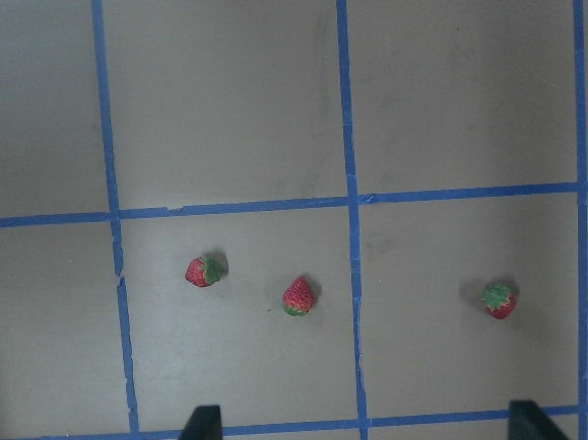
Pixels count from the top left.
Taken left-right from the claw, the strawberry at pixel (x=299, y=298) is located four centimetres left.
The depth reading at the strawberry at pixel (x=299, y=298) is forty-seven centimetres.
